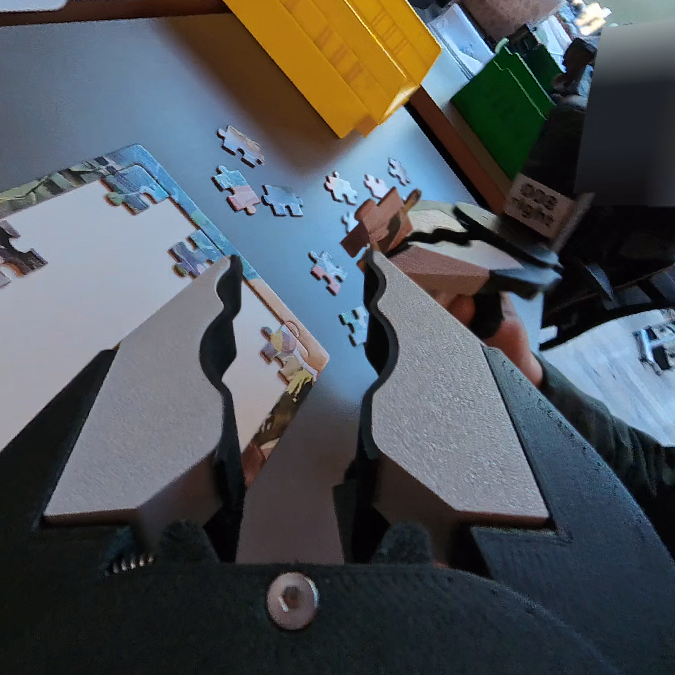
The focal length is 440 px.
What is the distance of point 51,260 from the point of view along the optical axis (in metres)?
0.224

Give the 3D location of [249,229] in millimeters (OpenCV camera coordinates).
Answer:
(-72, -90, 339)

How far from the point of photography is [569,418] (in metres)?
0.382

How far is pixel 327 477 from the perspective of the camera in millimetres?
306

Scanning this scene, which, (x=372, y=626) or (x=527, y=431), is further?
(x=527, y=431)

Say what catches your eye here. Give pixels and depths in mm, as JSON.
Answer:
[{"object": "green bin", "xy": [500, 109], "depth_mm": 756}, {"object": "puzzle board", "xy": [21, 345], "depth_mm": 202}]

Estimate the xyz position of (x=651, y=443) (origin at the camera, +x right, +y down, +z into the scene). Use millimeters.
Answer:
(288, 92, 440)

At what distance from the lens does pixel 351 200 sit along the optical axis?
45.7 cm

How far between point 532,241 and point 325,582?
27.7 cm

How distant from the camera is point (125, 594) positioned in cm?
5.2

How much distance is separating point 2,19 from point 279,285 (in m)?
0.259

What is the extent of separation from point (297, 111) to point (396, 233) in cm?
33.9

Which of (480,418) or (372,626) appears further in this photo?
(480,418)

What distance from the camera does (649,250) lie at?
3.595 ft

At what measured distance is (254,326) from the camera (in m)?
0.306

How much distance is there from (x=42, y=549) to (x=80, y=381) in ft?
0.108

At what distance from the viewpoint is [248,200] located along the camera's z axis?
349mm
